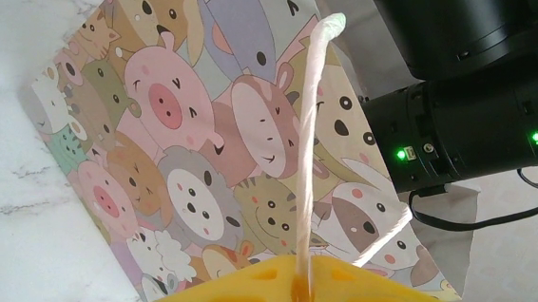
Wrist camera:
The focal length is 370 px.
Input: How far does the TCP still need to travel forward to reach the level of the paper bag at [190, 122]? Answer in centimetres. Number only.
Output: 11.0
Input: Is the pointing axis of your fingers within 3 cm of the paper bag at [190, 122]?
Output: no
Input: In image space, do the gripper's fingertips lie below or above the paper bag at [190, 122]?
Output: below
